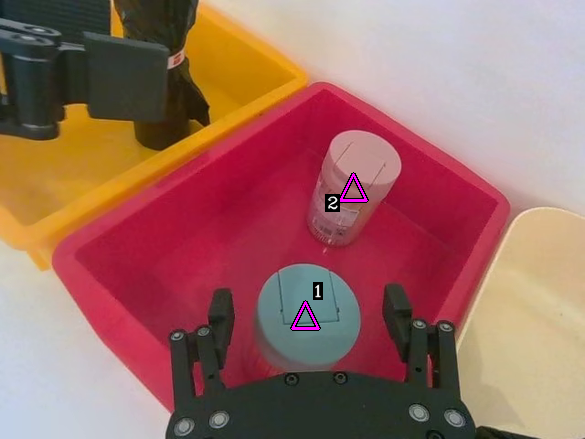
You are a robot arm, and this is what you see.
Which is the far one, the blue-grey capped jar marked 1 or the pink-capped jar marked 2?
the pink-capped jar

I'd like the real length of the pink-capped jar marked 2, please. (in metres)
0.088 metres

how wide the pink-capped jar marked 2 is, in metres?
0.045 metres

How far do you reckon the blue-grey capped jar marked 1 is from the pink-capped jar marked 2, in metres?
0.096 metres

